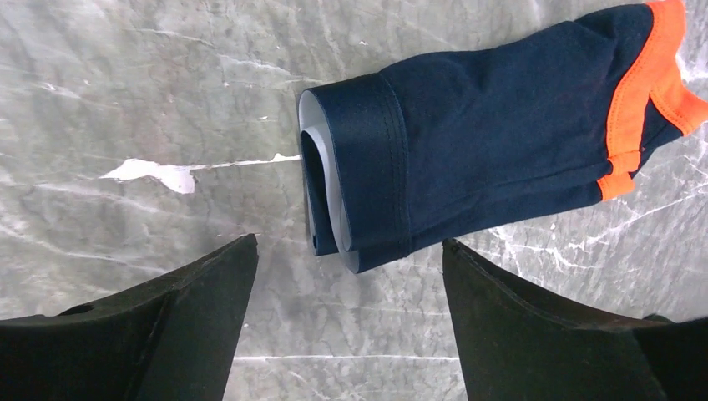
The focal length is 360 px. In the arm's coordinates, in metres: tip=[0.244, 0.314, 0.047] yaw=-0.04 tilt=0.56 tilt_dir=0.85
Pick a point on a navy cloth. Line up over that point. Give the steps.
Navy cloth: pixel (467, 129)
Spot straight below the gripper: (346, 244)
Gap right in the picture ≈ 0.061 m
Gap up in the picture ≈ 0.039 m
Picture right, in the arm's axes = (cos(yaw), sin(yaw)) = (cos(-0.04), sin(-0.04)) = (0.999, -0.040)
Picture up, in the arm's axes = (-sin(yaw), cos(yaw)) = (0.040, 0.999)
Move = gap right * picture right + gap up * picture up = 0.061 * (0.999, -0.040) + 0.039 * (0.040, 0.999) = (0.062, 0.037) m
Goal = tip + move = (0.244, 0.314) + (0.062, 0.037) = (0.306, 0.351) m
Length of the move = sqrt(0.062^2 + 0.037^2) = 0.072 m
Lined up before moving (within 0.02 m)? 0.072 >= 0.02, so no
